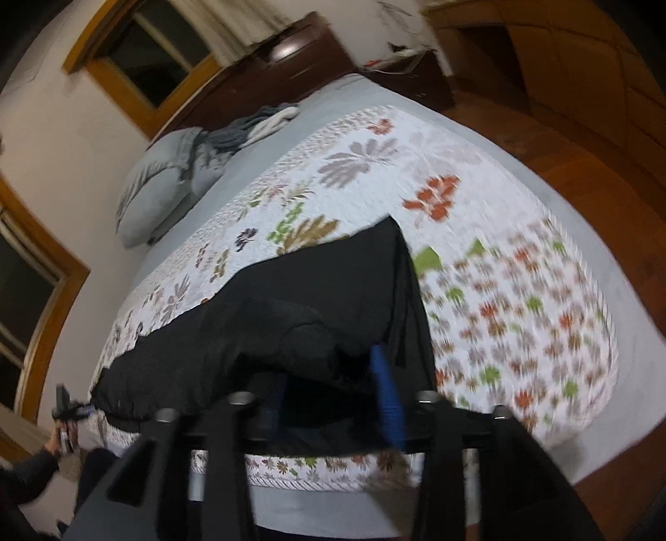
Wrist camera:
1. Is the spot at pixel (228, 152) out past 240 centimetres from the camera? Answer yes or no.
No.
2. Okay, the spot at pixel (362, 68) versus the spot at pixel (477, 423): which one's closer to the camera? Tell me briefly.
Should be the spot at pixel (477, 423).
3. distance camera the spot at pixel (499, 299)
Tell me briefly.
Around 15.5 centimetres.
